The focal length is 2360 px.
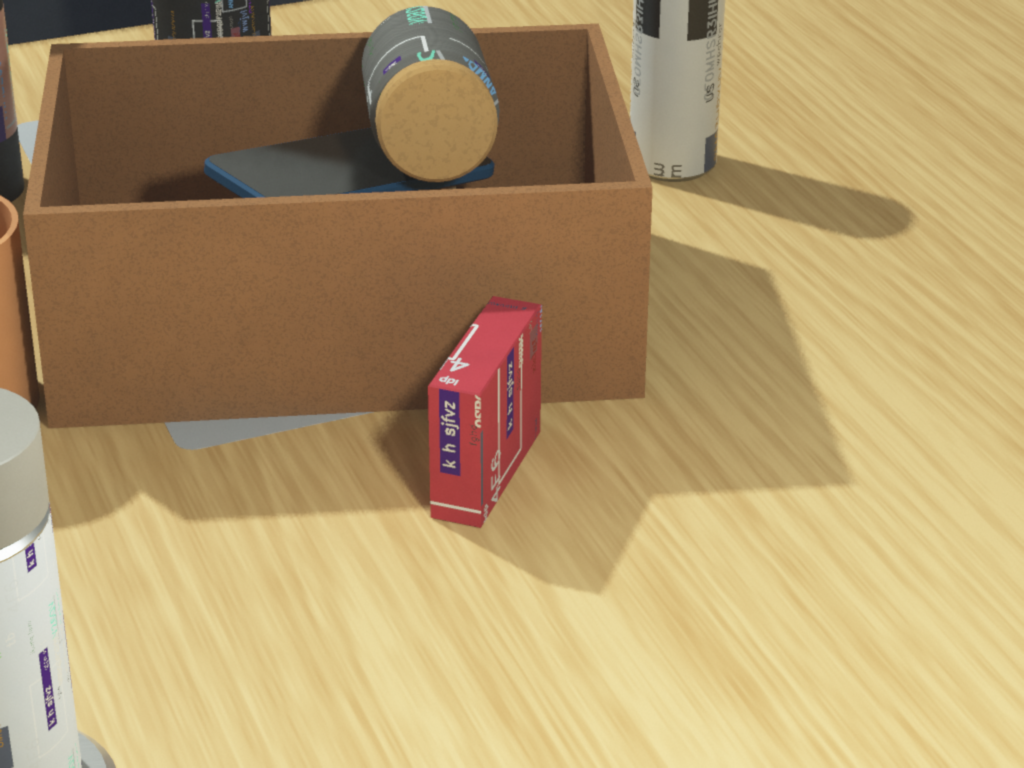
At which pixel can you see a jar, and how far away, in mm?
[429,94], 1170 mm

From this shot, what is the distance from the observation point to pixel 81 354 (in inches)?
45.61

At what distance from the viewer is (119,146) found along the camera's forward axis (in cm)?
131.3

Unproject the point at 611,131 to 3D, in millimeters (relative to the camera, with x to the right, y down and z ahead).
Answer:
(52, -131, 1226)

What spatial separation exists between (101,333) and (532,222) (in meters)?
0.22

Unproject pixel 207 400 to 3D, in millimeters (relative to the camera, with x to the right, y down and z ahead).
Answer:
(-152, 8, 1179)

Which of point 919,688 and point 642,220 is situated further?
point 642,220

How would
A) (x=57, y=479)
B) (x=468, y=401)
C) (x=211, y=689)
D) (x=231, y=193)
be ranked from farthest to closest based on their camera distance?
(x=231, y=193) > (x=57, y=479) > (x=468, y=401) > (x=211, y=689)

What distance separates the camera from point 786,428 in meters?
1.18

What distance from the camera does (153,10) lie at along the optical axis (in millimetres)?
1471

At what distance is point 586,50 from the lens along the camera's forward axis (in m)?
1.31

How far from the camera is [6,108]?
136.1cm

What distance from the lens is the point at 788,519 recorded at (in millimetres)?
1114

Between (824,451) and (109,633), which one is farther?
(824,451)

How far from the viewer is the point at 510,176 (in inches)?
53.02

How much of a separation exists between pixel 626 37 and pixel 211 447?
55.1cm

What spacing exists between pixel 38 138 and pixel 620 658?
40.6cm

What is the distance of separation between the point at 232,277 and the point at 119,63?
20.4cm
